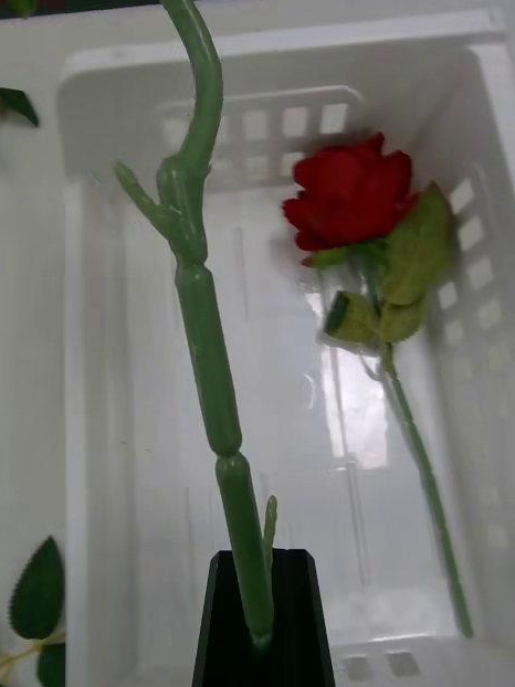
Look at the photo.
The point at [327, 208] to the point at [368, 593], how far? [inches]
Answer: 9.5 in.
Judging from the image, how far is the point at [192, 285] from the point at [138, 540]? [inches]
Answer: 10.2 in.
Let me know the depth of the point at [456, 658]. [inches]
Answer: 9.6 in.
Along the viewing direction, how far away is the point at [138, 540]? [inches]
Answer: 11.0 in.
